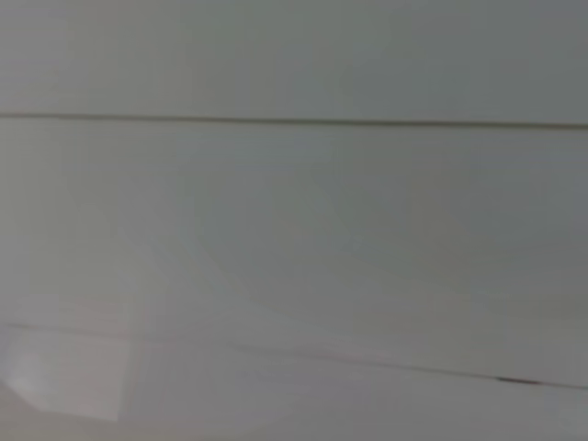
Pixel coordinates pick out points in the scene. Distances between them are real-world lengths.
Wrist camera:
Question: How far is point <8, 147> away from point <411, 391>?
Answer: Point <411, 391> lies at a distance from point <8, 147> of about 534 millimetres.

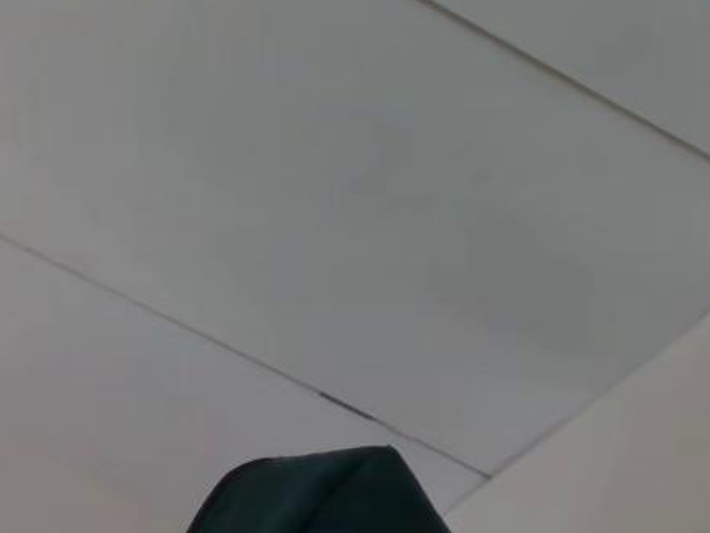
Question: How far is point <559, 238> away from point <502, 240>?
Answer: Point <502, 240> lies at a distance from point <559, 238> of about 33 millimetres.

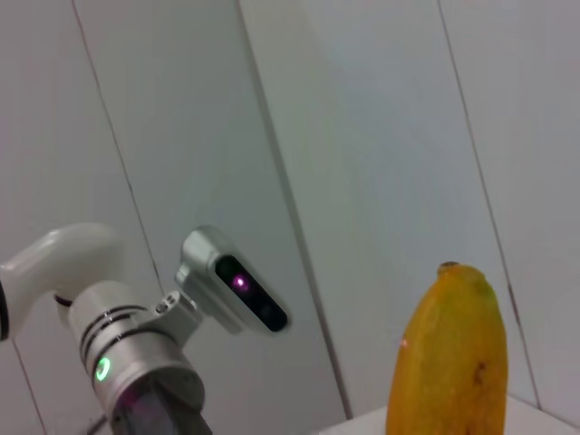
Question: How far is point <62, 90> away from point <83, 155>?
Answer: Point <83, 155> lies at a distance from point <62, 90> of about 161 millimetres.

